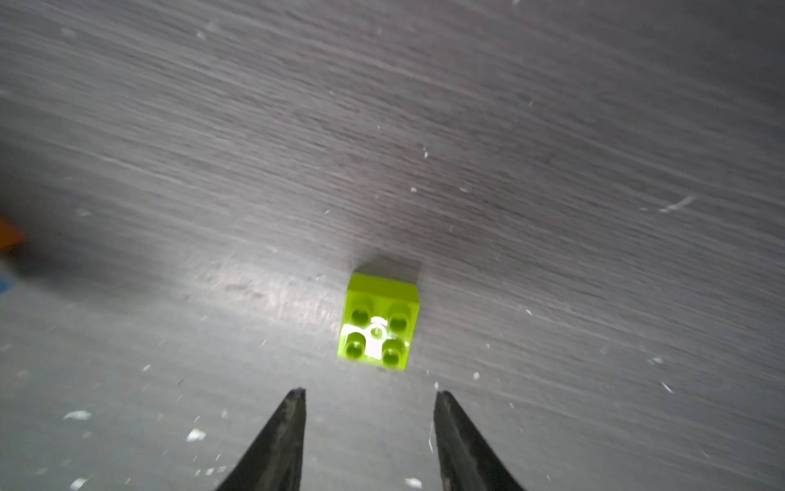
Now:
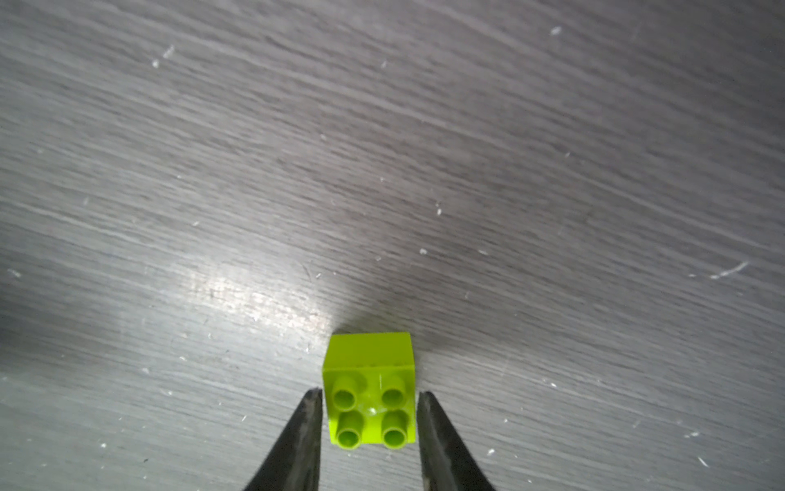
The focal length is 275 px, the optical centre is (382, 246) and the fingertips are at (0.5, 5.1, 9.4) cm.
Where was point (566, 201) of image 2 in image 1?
[532, 143]
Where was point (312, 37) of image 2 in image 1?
[322, 10]
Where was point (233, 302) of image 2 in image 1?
[257, 236]
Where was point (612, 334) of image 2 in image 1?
[578, 264]
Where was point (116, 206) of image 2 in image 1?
[166, 154]
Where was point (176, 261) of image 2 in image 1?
[212, 200]
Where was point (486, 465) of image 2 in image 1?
[472, 388]
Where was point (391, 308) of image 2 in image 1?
[387, 240]
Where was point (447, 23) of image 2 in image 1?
out of view
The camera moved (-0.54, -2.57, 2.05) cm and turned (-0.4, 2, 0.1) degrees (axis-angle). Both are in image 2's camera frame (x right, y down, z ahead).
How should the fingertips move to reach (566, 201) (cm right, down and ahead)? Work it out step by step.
Match in image 1: (532, 143)
Lens distortion: small, but non-square pixels can throw off triangulation
Depth ≈ 9.4 cm
Right of the camera = (x − centre x) × depth ÷ focal length = (566 − 382) × 9.4 ÷ 275 = 6.3 cm
Down from the camera = (y − centre y) × depth ÷ focal length = (201 − 246) × 9.4 ÷ 275 = -1.5 cm
Offset = (right, down, depth) − fingertips = (6.3, -1.5, 9.4) − (0.5, 5.1, 9.4) = (5.8, -6.6, 0.0) cm
Between the fingers? no
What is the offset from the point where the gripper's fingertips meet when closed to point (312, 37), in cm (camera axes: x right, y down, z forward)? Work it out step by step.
Match in image 1: (322, 10)
Lens distortion: small, but non-square pixels can throw off triangulation
Depth ≈ 8.2 cm
Right of the camera ≈ -2.1 cm
Down from the camera ≈ -5.9 cm
Offset = (right, down, depth) − fingertips = (-2.1, -5.9, 8.2) − (0.5, 5.1, 9.4) = (-2.6, -11.0, -1.2) cm
Between the fingers? no
